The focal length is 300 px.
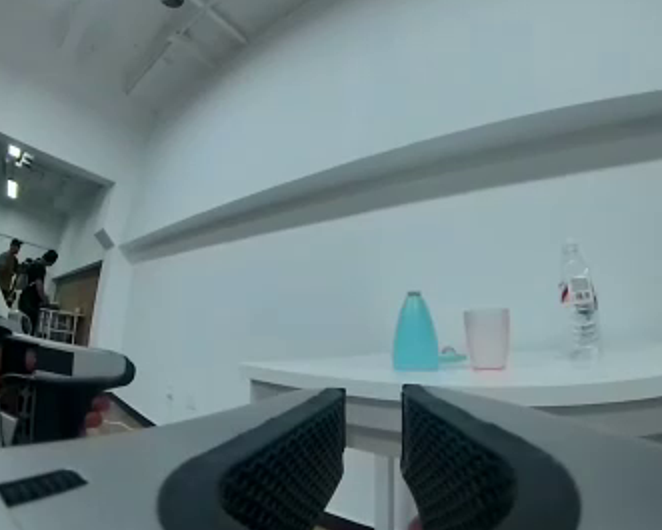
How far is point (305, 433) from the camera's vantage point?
3.39 inches

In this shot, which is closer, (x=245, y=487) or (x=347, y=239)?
(x=245, y=487)

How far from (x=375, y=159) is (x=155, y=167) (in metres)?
2.54

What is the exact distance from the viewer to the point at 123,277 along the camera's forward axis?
2.87 metres

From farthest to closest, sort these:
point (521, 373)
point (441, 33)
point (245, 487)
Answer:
point (441, 33) > point (521, 373) > point (245, 487)

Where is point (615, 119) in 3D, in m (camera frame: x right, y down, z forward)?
(0.924, -0.470, 0.670)

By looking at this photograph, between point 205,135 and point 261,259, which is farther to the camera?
point 205,135

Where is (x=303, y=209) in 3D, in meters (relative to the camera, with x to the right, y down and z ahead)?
(-0.145, -0.283, 1.524)

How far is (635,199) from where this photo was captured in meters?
0.65

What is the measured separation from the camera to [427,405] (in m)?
0.10

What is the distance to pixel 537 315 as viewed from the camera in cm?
79.8

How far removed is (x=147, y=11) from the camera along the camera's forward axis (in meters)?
2.07

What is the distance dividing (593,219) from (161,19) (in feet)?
11.71

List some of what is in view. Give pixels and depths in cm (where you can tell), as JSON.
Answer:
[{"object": "container", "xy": [417, 333], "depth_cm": 50.3}, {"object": "clear water bottle", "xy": [579, 303]}, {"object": "cup", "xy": [487, 339], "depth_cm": 43.6}]

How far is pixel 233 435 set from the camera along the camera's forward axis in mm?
74

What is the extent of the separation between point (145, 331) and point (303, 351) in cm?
181.4

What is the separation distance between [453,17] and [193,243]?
2144 mm

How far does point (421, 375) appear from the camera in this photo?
443mm
